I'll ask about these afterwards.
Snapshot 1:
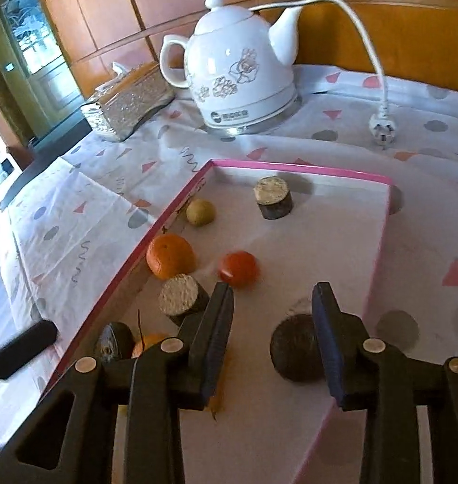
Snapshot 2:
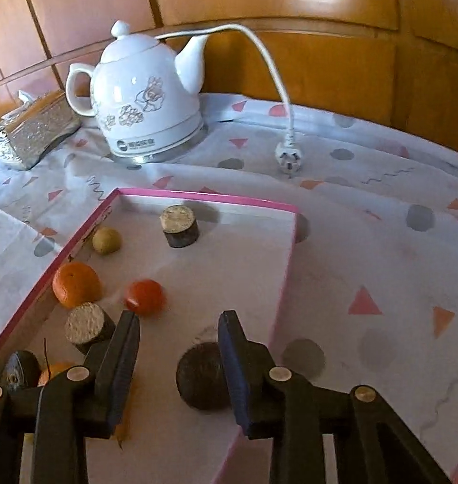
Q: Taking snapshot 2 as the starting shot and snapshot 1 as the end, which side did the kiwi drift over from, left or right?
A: left
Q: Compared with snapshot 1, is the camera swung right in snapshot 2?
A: yes
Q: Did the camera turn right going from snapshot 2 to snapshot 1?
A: no
